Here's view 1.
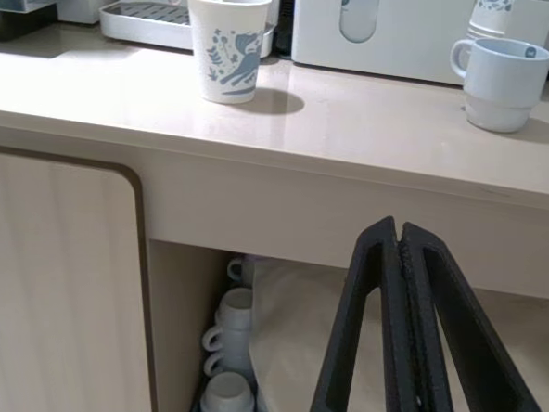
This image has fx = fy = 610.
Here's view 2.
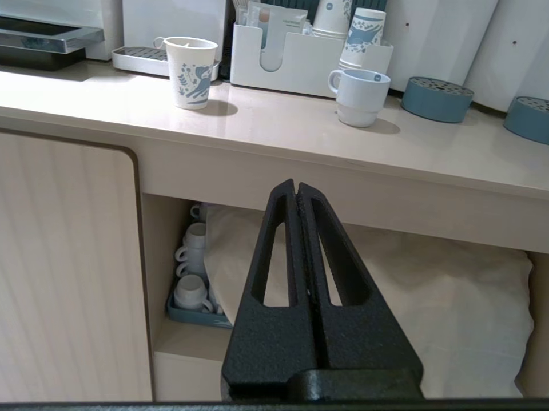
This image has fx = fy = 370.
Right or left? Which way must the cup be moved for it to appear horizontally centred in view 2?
Left
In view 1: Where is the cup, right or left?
Right
